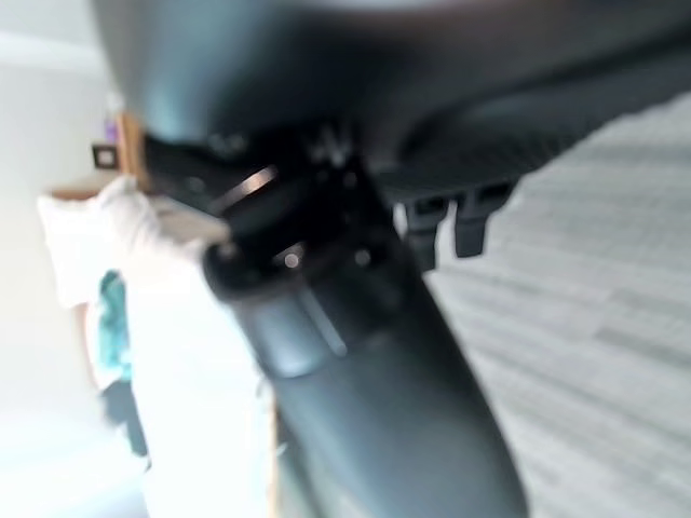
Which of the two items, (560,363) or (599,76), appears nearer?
(599,76)

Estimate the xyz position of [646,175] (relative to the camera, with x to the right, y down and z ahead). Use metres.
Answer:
(0.472, -0.148, 0.507)

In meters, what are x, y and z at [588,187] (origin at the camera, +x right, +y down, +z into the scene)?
(0.425, -0.144, 0.567)

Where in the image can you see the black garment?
(127, 416)

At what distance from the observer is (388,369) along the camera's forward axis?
0.066 m

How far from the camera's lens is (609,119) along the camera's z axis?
6.8 cm

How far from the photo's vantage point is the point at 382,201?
0.070 meters

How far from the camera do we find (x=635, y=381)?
0.556 metres

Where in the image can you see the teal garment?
[108, 324]

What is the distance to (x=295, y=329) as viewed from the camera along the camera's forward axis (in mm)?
62

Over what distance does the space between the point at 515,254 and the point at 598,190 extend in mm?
179

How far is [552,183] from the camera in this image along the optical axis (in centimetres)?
61.1

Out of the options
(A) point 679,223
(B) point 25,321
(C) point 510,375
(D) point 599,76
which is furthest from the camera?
(B) point 25,321

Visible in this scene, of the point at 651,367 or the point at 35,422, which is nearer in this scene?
the point at 651,367

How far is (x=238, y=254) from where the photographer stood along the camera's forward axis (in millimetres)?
65

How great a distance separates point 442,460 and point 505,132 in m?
0.071

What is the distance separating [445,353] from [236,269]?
0.048 metres

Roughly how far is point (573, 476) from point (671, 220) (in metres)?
0.517

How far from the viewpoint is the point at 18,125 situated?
1558 mm
